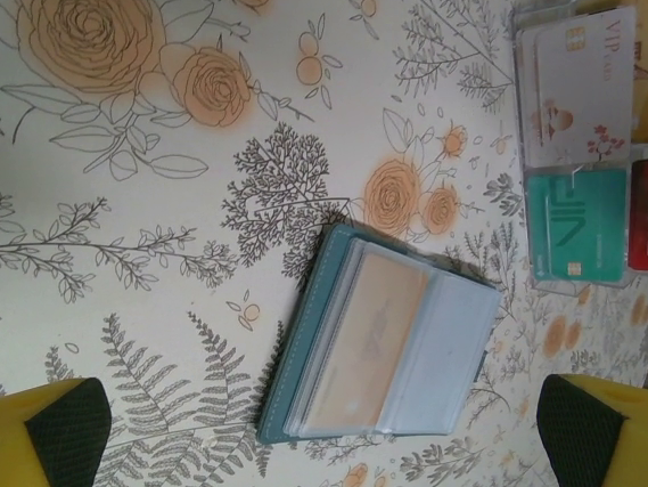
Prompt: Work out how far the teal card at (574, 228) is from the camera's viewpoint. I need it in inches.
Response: 12.0 in.

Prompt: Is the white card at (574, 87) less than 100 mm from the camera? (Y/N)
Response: N.

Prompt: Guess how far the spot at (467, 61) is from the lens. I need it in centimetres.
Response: 23.8 cm.

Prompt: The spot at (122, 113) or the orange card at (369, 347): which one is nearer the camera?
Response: The spot at (122, 113).

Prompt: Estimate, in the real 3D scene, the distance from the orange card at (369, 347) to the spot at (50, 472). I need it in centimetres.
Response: 16.4 cm.

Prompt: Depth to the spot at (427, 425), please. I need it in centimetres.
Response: 26.7 cm.

